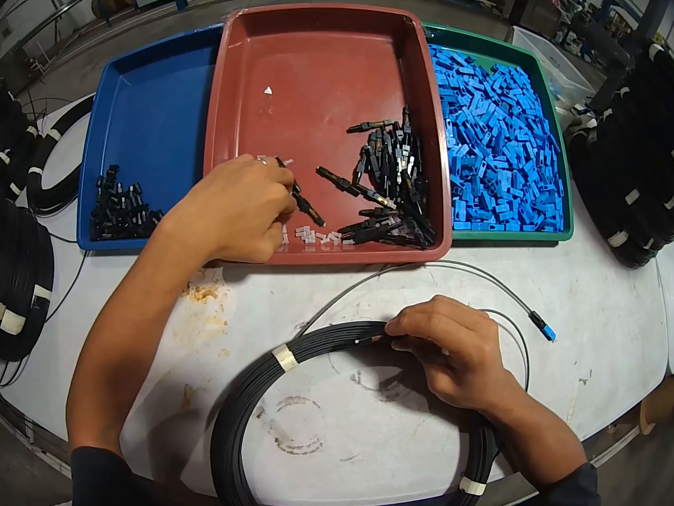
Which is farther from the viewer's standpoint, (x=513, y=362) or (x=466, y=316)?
(x=513, y=362)

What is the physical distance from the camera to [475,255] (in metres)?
0.338

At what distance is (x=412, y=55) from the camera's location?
333mm

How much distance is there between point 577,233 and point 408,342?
0.379 m

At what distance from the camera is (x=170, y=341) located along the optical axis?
0.918ft

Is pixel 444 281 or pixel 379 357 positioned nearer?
pixel 379 357

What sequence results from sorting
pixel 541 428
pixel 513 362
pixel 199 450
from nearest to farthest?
1. pixel 541 428
2. pixel 199 450
3. pixel 513 362

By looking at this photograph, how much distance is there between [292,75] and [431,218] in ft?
0.845

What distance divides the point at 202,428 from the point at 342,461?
15.5 cm

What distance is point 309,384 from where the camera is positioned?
274 millimetres

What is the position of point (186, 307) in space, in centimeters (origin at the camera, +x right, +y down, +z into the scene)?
(-17.3, 6.3, 29.6)

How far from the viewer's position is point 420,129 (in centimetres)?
32.9

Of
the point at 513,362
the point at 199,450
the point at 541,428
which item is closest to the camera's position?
the point at 541,428

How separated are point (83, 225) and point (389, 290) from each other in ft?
1.392

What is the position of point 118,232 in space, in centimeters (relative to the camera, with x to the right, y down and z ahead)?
(-29.1, -2.9, 30.5)

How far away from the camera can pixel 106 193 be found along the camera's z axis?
1.027 feet

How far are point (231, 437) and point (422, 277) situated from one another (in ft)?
0.880

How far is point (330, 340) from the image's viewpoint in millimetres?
255

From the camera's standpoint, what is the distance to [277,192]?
0.794ft

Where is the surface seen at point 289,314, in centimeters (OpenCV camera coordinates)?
(-5.0, 6.5, 30.2)

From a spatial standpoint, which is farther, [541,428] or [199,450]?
[199,450]

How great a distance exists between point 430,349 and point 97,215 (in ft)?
1.476

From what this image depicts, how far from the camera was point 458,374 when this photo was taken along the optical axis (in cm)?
19.9
